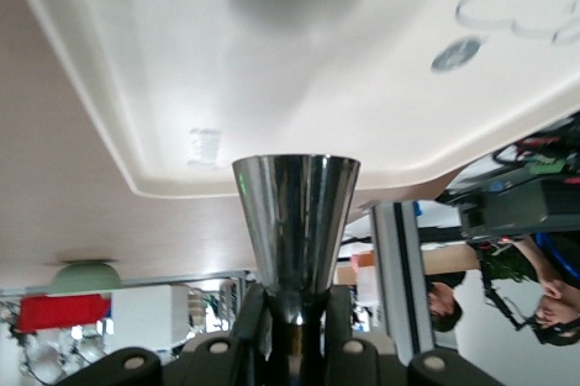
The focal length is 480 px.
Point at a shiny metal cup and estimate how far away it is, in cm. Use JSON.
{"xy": [296, 196], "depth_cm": 13.3}
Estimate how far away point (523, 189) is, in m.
0.451
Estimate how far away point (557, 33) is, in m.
0.184
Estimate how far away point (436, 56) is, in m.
0.193
